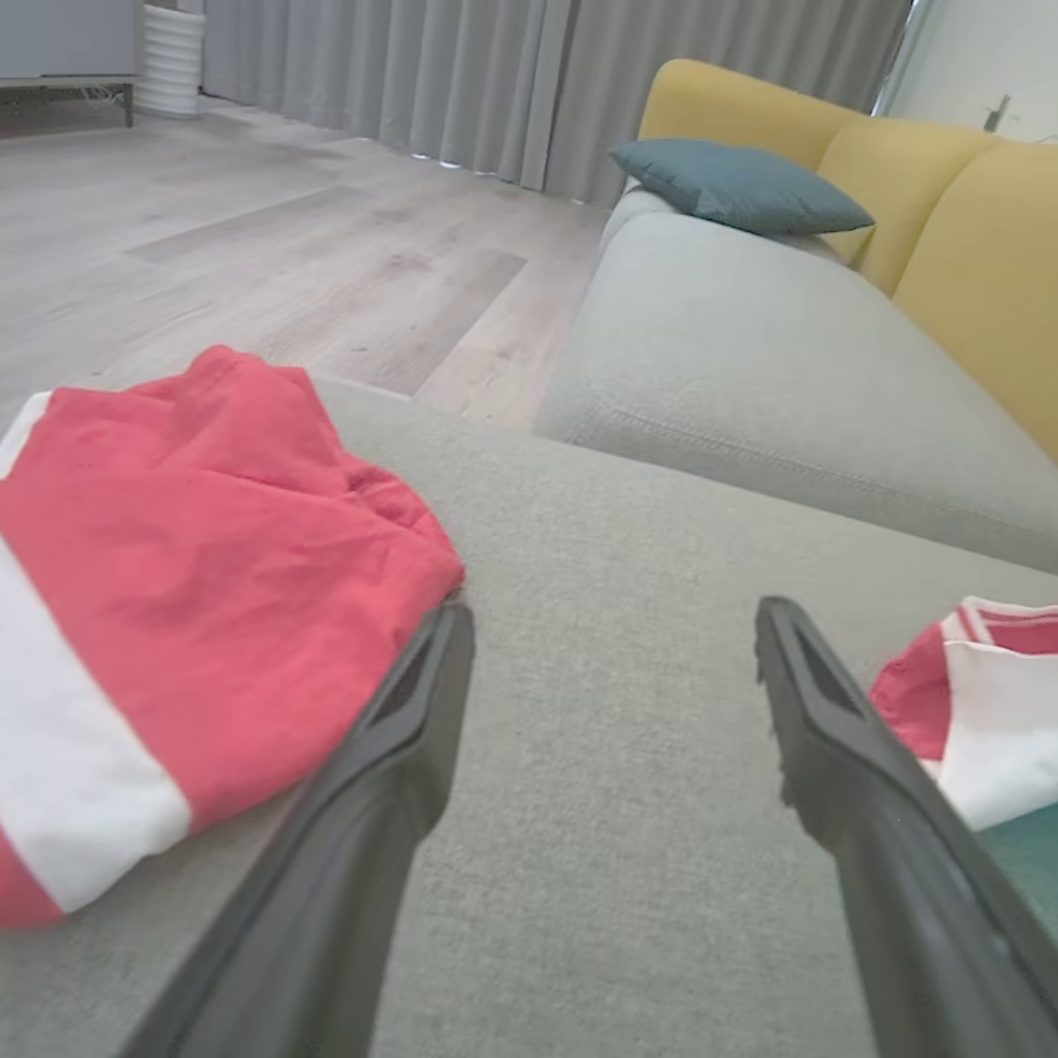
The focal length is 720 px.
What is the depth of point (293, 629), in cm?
22.3
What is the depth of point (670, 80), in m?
2.471
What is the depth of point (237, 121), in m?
2.991
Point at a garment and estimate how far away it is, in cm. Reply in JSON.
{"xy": [169, 585], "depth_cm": 20.9}
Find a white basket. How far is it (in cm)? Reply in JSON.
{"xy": [175, 90], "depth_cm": 264.4}
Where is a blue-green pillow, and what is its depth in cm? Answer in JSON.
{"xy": [744, 188], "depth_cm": 155.6}
